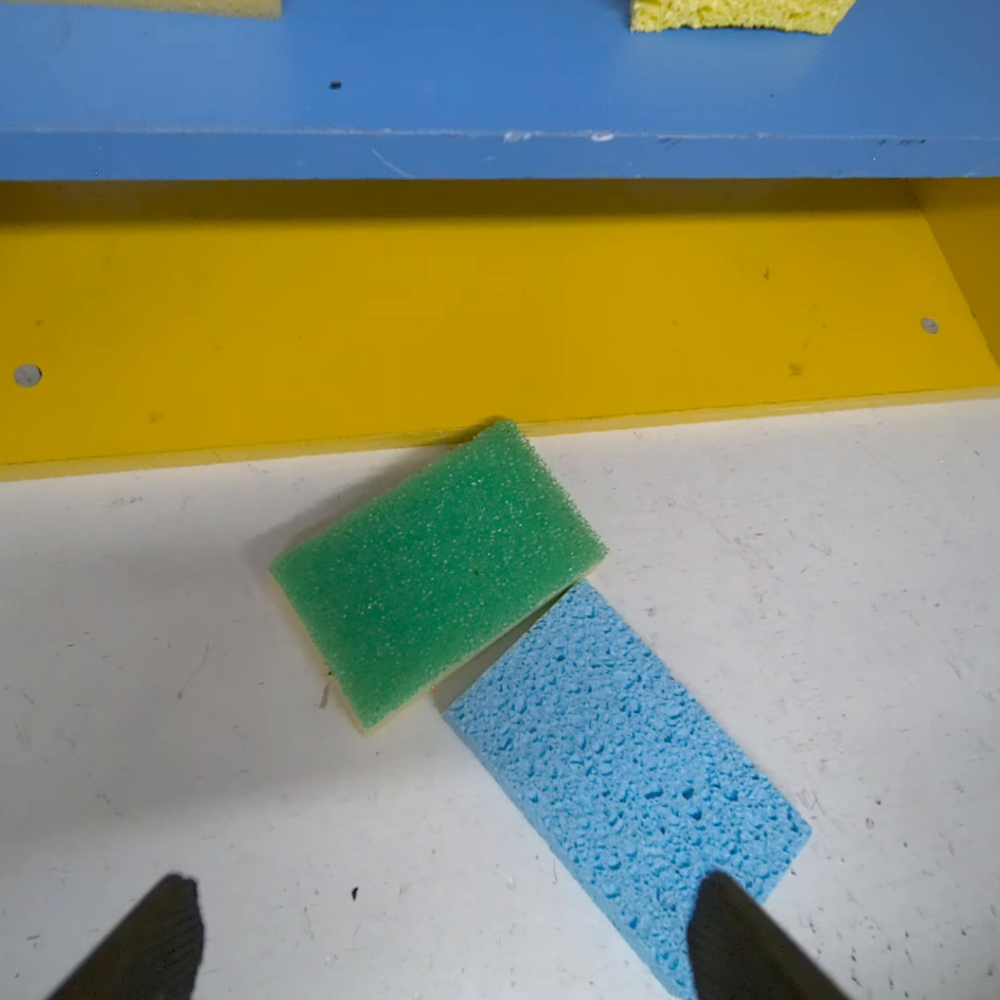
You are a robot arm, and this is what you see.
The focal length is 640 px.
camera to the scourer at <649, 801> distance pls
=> Roughly 0.229 m from the viewpoint.
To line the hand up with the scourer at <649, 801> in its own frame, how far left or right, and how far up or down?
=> You'd move 0.077 m to the right and 0.094 m down.
